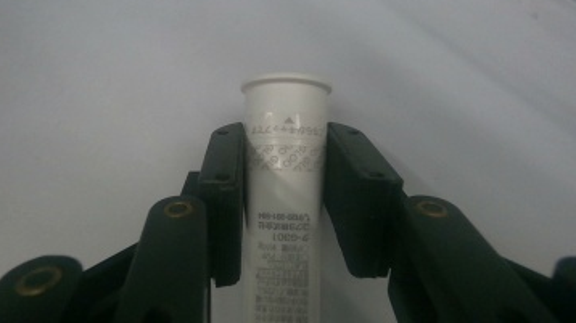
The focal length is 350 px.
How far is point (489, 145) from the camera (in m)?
0.115
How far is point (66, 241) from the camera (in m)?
0.118
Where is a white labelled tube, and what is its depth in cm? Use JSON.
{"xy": [287, 179], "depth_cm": 8.3}
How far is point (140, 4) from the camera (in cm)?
14.2
